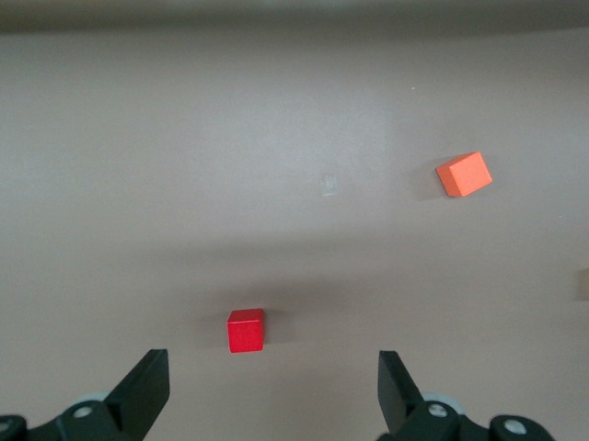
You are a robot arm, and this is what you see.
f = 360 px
Input: Which way, left or right in the camera's view, would the orange cube at <463, 175> move if kicked on the side turned away from the red block at <246, 322>?
Output: left
Input: Which direction, left or right, would the red block at <246, 322> need to go to end up on the other side of the orange cube at <463, 175> as seen by the camera?
Output: right
Input: Sweeping a ruler's edge top-to-bottom across the picture, which object does it meet first, the red block at <246, 322> or the orange cube at <463, 175>?
Output: the orange cube
Input: Which of the red block at <246, 322> or the orange cube at <463, 175> has the larger y coordinate if y increases upward in the image?
Output: the orange cube
